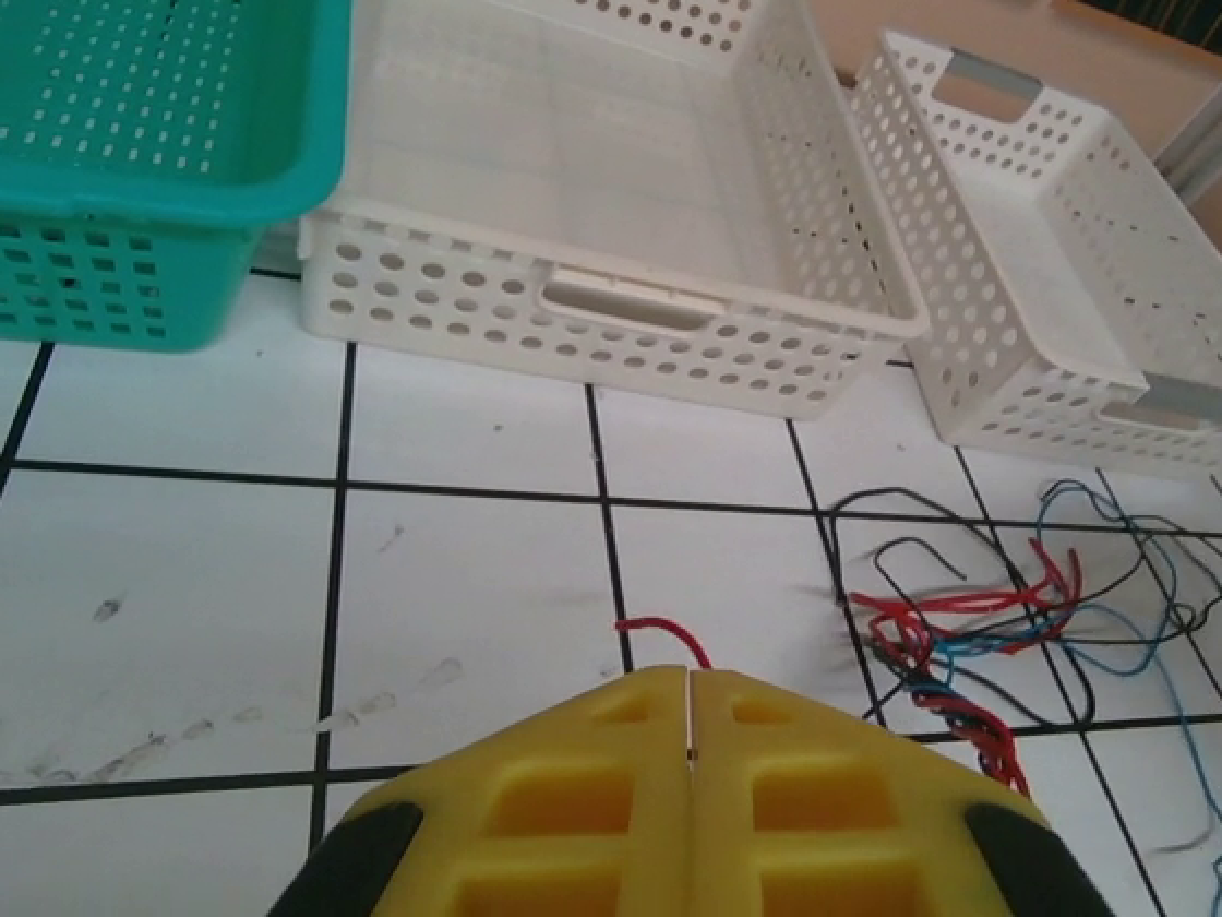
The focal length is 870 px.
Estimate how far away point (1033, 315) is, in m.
0.561
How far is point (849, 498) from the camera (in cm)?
39.7
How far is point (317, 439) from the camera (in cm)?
31.4
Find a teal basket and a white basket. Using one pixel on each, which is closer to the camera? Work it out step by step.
Teal basket: pixel (164, 12), depth ≈ 42.7 cm
White basket: pixel (1096, 337), depth ≈ 57.5 cm
Compare the depths: 42.7 < 57.5
Closer to the camera: teal basket
